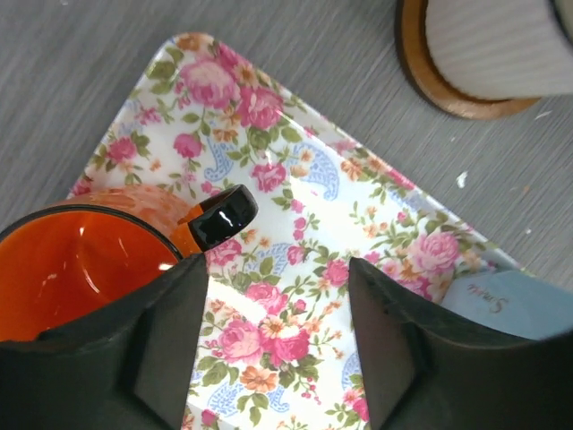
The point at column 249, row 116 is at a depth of 22.4 centimeters.
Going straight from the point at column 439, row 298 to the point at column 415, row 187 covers 8.5 centimeters.
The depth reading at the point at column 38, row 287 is 17.6 centimeters.
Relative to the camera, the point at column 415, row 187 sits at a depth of 23.0 centimeters.
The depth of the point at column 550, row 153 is 25.3 centimeters.
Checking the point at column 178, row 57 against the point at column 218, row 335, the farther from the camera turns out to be the point at column 218, row 335.
